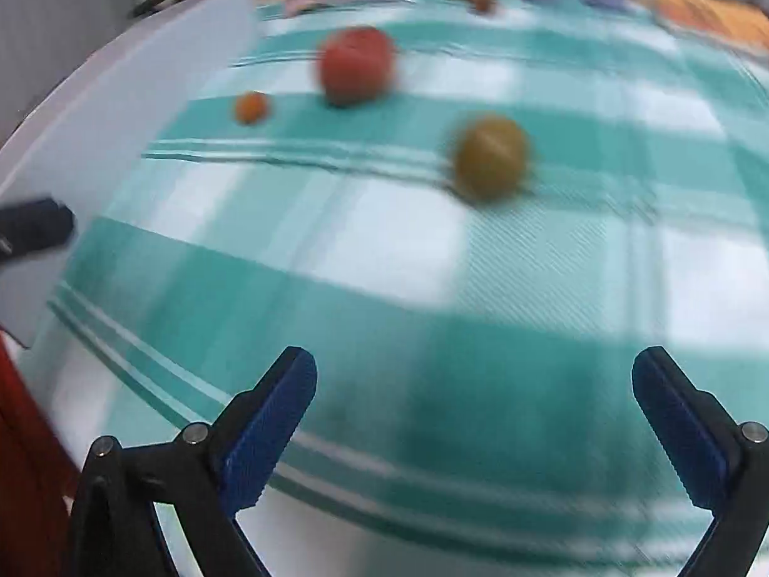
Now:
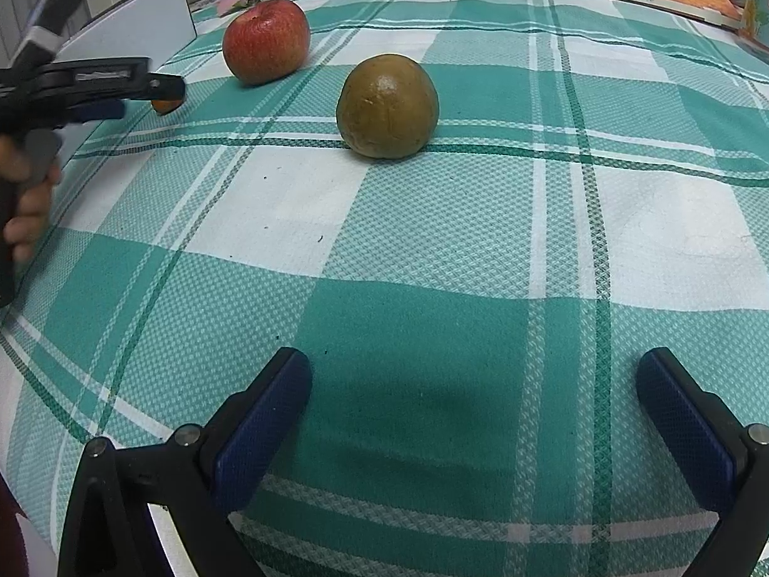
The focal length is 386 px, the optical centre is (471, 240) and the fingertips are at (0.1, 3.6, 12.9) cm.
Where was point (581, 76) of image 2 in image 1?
[649, 127]
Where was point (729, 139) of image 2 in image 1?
[768, 192]
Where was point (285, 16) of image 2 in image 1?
[376, 46]
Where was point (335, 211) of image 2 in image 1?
[443, 248]
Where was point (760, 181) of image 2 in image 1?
out of view
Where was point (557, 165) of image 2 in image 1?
[627, 215]
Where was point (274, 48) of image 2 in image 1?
[367, 78]
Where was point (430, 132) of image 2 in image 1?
[519, 176]
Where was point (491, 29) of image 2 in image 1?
[566, 67]
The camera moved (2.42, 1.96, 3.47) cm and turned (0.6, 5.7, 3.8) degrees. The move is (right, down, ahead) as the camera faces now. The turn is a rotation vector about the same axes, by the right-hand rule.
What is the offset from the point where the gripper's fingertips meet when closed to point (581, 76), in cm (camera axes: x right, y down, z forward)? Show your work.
Match in image 1: (649, 127)
Lens distortion: large, but it mostly cancels out here
Without the rotation = (649, 127) rotated by (-0.6, -5.7, -3.8) degrees = (597, 126)
Parallax in y = 126 - 76 = 50 px
Pixels from centre = 126 - 240 = -114 px
Depth = (focal length * move down - pixels from centre * move ahead) / parallax = (386 * 1.96 - (-114) * 3.47) / 50 = (756.56 - (-395.58)) / 50 = 1152.14 / 50 = 23.0 cm
Right of the camera ≈ 7.2 cm
Down from the camera ≈ -10.8 cm
Offset = (right, down, depth) - fingertips = (7.2, -10.8, 23.0) - (0.1, 3.6, 12.9) = (7.1, -14.4, 10.1) cm
Between the fingers? no
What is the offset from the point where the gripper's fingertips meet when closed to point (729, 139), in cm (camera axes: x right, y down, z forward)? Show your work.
Match in image 1: (768, 192)
Lens distortion: too large to triangulate
Depth ≈ 19.2 cm
Right of the camera ≈ 15.8 cm
Down from the camera ≈ -6.2 cm
Offset = (right, down, depth) - fingertips = (15.8, -6.2, 19.2) - (0.1, 3.6, 12.9) = (15.7, -9.8, 6.3) cm
Between the fingers? no
